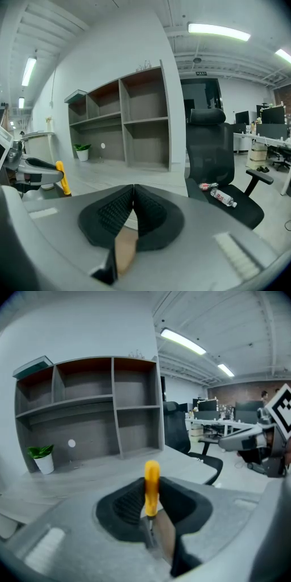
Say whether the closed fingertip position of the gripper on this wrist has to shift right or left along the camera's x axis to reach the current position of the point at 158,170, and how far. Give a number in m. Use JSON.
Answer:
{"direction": "right", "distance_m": 0.092}

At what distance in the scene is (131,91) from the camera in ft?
1.762

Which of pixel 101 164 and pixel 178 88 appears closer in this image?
pixel 178 88

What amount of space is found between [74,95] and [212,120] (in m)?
1.187

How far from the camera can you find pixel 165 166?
20.15 inches

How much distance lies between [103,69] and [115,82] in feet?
1.099

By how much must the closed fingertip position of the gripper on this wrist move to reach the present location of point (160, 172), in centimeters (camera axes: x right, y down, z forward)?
(10.0, 9.0, 33.5)

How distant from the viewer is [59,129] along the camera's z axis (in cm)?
93.3

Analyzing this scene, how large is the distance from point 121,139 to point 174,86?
512 millimetres

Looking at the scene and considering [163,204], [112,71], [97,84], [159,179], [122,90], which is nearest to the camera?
[163,204]

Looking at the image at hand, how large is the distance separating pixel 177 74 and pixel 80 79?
0.977 meters

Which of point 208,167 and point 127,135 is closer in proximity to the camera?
point 127,135

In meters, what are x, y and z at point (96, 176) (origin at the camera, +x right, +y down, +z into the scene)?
(-0.251, 0.169, 0.398)

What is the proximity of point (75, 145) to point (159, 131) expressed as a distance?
0.694 m

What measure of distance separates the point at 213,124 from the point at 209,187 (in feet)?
1.785

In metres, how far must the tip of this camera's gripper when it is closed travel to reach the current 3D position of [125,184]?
0.275

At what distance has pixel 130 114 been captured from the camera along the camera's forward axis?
559 millimetres

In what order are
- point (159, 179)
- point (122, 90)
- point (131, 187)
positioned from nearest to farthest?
point (131, 187) → point (159, 179) → point (122, 90)

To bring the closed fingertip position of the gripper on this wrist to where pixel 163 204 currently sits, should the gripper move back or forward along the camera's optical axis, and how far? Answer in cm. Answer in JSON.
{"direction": "back", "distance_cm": 4.1}

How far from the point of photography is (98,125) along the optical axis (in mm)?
664

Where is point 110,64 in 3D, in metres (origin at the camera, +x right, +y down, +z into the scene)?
(-0.272, -0.689, 0.519)

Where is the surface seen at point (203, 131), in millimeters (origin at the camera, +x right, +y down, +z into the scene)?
(511, -123, 700)

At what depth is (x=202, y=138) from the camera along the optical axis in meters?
0.693

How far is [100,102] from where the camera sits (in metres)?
0.625

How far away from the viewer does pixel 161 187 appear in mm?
322

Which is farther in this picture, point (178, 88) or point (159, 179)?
point (178, 88)

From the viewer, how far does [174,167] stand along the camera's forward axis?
48.2cm
